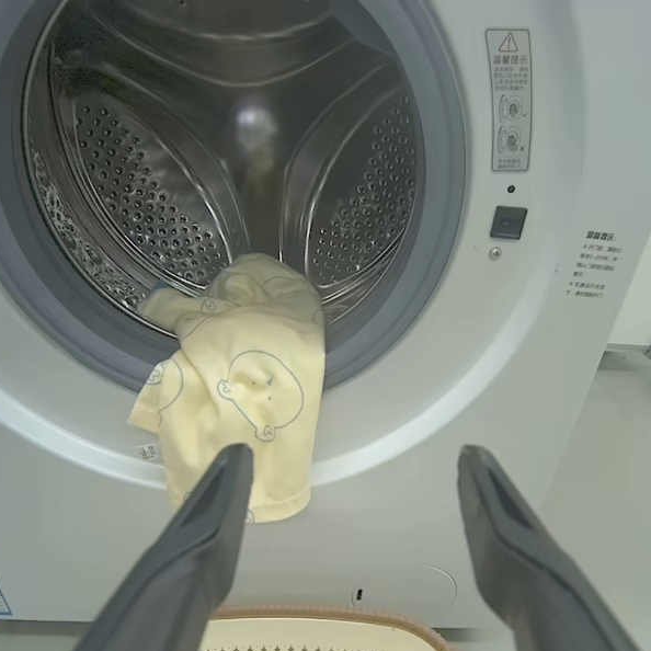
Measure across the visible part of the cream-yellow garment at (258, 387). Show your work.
Actual size ≈ 13.6 cm
Opposite edges: (149, 377), (320, 393)
Size in the image = sqrt((320 - 149)^2 + (393 - 377)^2) = 172 px
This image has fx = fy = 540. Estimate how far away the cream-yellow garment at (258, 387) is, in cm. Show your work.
Distance from the camera = focal length * actual size / size in the image = 540 * 13.6 / 172 = 42.7 cm
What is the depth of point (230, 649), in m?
0.489
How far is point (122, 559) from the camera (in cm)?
51.8
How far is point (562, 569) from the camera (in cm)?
7.7
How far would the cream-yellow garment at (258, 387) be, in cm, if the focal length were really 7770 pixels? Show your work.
Distance from the camera = focal length * actual size / size in the image = 7770 * 13.6 / 172 = 614.4 cm
